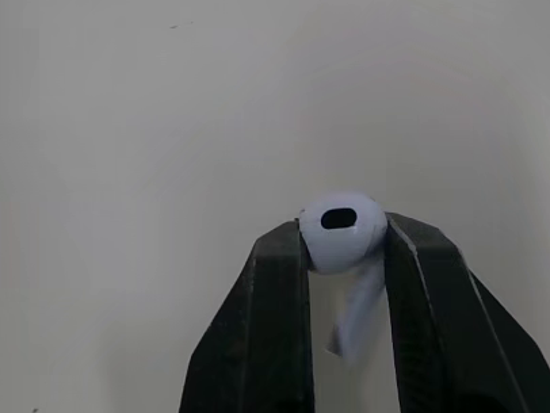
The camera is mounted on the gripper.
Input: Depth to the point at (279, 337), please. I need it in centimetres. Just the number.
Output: 6.7
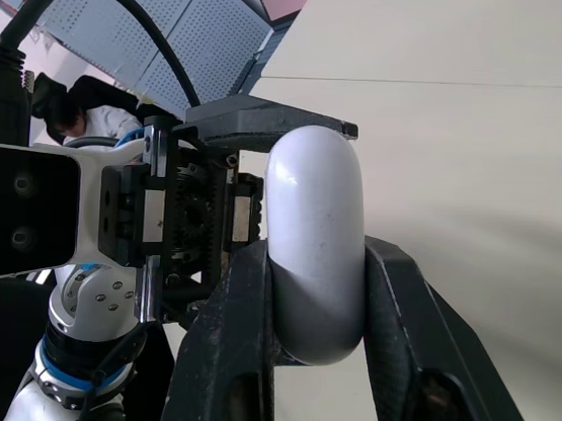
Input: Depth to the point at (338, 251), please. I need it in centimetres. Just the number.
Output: 7.7
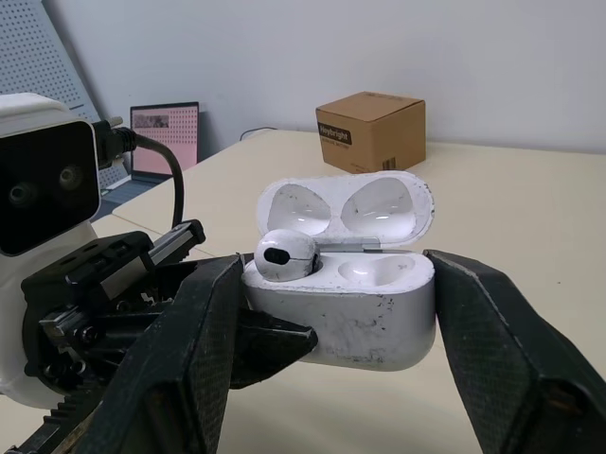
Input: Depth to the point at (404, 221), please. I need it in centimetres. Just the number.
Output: 10.8
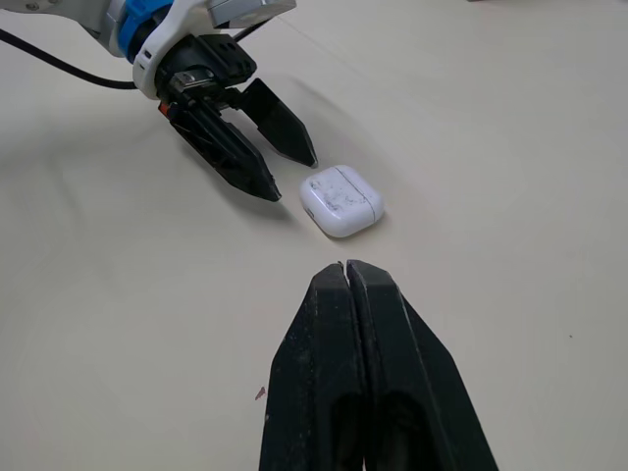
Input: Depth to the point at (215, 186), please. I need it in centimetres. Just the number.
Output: 27.0
